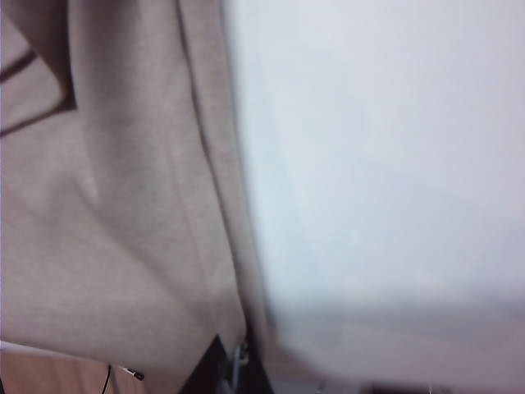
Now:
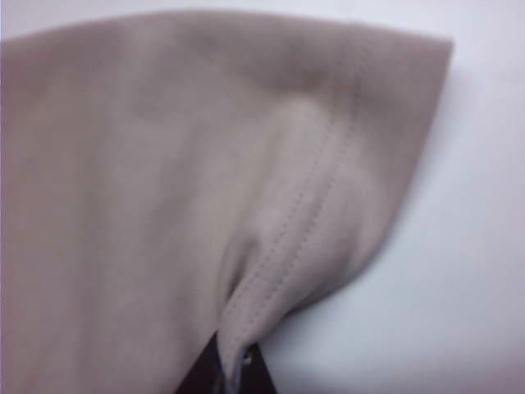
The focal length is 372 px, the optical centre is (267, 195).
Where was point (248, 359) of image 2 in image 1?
on the gripper
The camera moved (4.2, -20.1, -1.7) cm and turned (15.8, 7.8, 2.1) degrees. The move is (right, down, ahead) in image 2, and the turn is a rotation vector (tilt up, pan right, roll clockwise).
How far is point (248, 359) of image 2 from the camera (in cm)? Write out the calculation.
Match in image 1: it moves with the camera, so can't triangulate
Depth ~ 8.5 cm
